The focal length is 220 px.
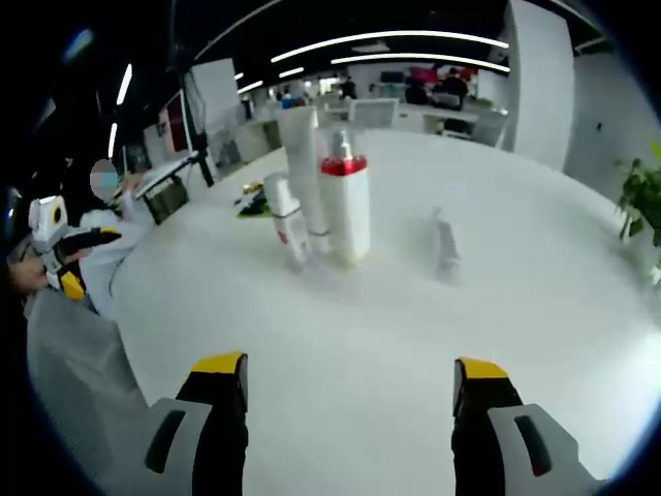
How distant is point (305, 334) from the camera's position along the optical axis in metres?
0.21

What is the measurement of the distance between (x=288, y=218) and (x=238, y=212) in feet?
0.88

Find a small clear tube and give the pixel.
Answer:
(444, 244)

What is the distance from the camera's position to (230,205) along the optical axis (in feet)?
1.51

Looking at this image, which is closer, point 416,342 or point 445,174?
point 416,342

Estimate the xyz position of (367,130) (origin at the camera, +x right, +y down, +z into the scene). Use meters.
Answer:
(0.112, -0.611, 0.910)

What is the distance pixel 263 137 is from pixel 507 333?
3969 mm

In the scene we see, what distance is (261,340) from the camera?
0.673ft

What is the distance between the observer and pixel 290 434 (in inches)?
5.27

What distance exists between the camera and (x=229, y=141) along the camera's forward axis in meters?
3.33

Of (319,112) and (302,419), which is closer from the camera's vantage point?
(302,419)

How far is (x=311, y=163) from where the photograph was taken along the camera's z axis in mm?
208

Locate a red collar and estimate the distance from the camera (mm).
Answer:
[344, 166], 187 mm

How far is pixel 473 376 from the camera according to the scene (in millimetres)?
75

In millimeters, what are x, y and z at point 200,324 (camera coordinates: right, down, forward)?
(-178, 82, 223)

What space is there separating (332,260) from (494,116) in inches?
80.75

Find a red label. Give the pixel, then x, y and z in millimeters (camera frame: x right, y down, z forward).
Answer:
[283,237], at (-68, -25, 241)

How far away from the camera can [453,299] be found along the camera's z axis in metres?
0.21

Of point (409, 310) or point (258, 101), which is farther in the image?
point (258, 101)

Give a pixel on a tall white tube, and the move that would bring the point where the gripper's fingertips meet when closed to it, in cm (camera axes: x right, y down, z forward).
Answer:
[301, 171], offset (-5.7, -15.0, 9.1)

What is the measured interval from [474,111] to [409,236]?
3782 mm
